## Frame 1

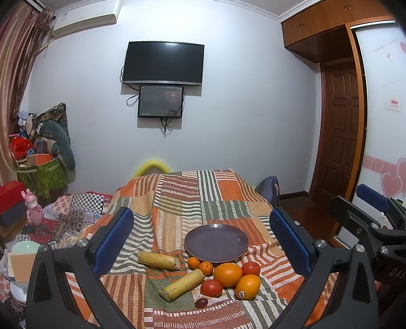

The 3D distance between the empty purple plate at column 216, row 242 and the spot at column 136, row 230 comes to 26.6 centimetres.
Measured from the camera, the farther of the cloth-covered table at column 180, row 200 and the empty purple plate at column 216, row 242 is the cloth-covered table.
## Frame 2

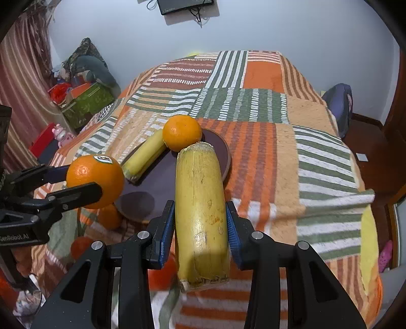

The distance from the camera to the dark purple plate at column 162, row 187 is 22.4 centimetres.
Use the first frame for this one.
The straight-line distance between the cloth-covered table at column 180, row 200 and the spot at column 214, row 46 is 149.5 centimetres.
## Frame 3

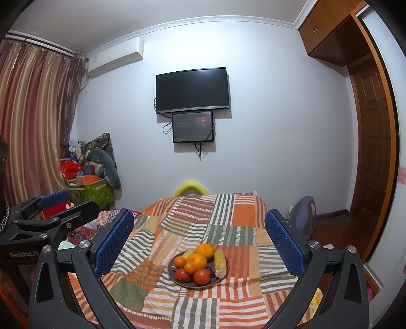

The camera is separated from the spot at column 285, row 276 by 33.1 centimetres.
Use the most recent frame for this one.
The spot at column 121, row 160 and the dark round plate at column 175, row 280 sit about 159.4 centimetres from each other.
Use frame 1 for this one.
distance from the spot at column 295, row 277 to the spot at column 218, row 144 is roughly 140.4 centimetres
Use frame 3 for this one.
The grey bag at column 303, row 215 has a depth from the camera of 121.2 centimetres.
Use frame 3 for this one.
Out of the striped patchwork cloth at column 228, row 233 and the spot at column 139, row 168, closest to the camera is the striped patchwork cloth at column 228, row 233.
